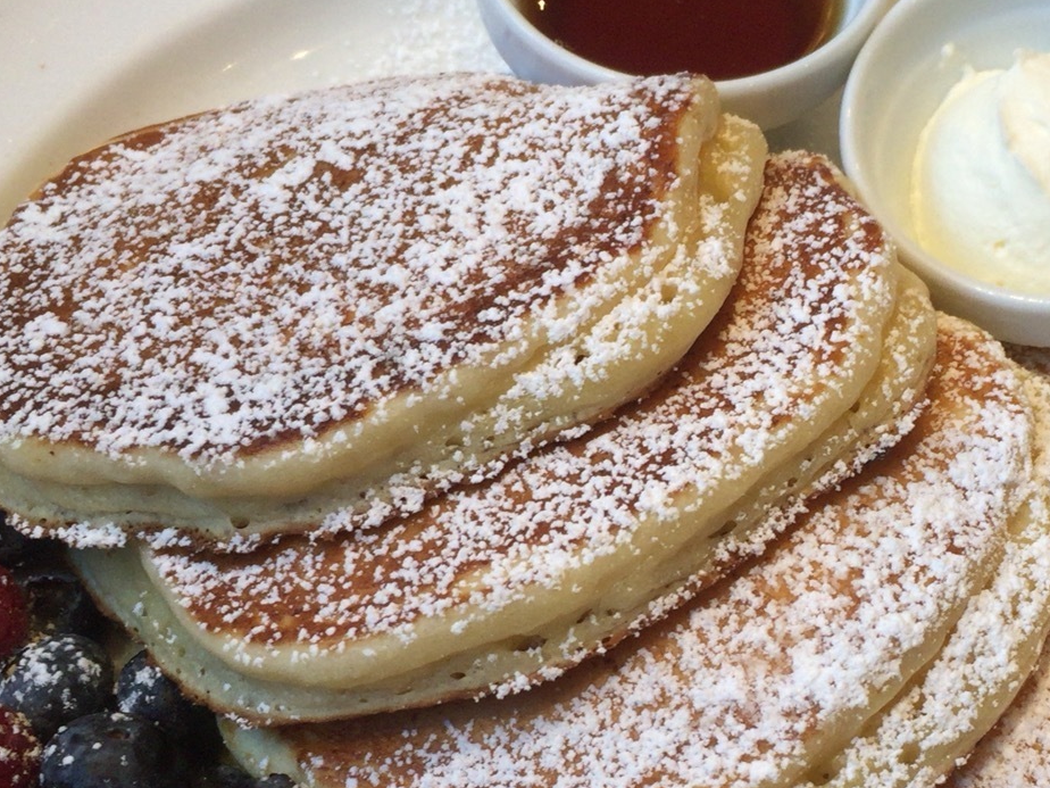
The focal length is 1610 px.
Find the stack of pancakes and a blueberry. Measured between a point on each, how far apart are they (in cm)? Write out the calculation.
Stack of pancakes: at (626, 546), depth ≈ 18.7 cm
Blueberry: at (114, 776), depth ≈ 20.2 cm
Offset across the image ≈ 7.1 cm
Depth offset = 20.2 - 18.7 = 1.5 cm
Straight-line distance = sqrt(offset across the image^2 + depth offset^2) = sqrt(7.1^2 + 1.5^2) = 7.3 cm
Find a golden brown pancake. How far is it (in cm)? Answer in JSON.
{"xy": [731, 693], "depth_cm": 19.7}
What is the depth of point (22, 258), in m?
0.221
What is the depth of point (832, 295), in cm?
20.9
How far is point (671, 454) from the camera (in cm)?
19.4
